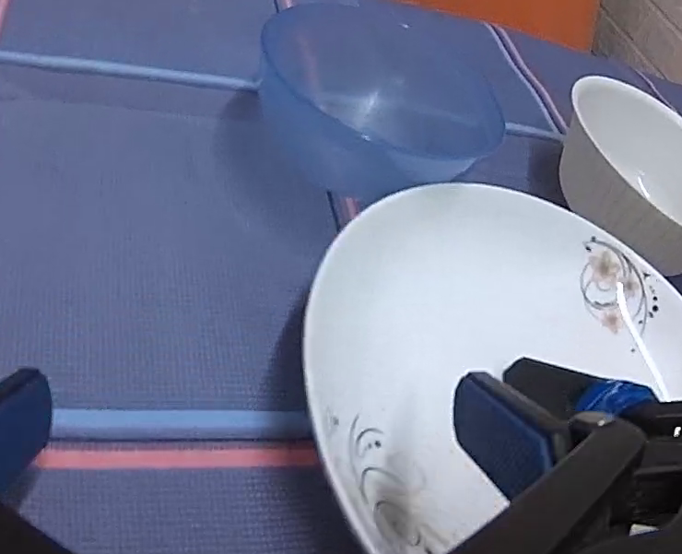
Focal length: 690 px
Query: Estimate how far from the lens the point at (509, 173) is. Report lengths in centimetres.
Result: 32.3
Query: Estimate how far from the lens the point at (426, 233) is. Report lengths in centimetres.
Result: 23.1
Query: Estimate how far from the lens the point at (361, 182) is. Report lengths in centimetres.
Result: 25.2
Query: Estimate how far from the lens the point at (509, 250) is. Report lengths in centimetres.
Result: 24.9
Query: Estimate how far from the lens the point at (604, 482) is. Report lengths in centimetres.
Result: 8.3
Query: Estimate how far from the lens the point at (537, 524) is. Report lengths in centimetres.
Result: 7.5
